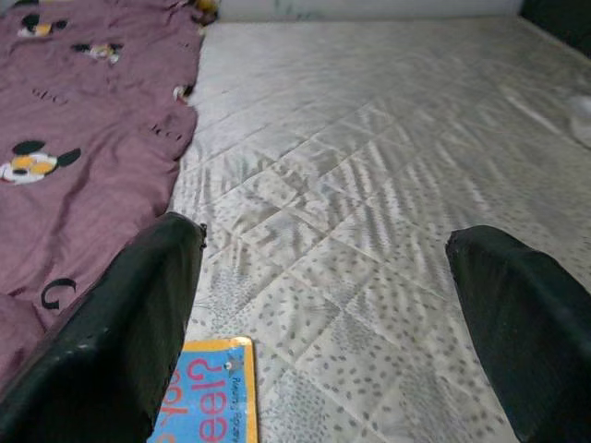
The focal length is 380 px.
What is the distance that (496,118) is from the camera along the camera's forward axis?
0.848m

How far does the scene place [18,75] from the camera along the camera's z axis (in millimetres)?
888

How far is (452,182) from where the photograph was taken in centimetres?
67.9

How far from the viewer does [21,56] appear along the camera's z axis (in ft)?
3.117

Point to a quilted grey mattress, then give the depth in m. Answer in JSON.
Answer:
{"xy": [389, 175], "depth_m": 0.688}

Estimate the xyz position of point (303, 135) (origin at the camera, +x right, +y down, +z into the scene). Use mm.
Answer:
(14, -172, 779)

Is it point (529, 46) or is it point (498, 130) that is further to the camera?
point (529, 46)

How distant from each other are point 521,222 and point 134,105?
78.2 cm

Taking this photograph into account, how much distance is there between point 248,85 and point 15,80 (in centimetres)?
53.7

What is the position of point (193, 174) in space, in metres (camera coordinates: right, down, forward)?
(-0.186, -0.079, 0.681)

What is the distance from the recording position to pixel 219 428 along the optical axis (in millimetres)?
381

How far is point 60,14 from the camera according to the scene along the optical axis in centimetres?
108.6

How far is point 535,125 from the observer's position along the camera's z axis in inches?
32.80

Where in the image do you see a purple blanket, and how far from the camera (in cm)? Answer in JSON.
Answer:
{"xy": [83, 128], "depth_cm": 74.6}

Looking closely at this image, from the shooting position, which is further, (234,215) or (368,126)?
(368,126)

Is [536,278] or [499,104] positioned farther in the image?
[499,104]

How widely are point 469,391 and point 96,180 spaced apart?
0.624m

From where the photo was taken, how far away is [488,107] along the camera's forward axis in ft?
2.893

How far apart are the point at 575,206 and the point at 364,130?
0.401 metres
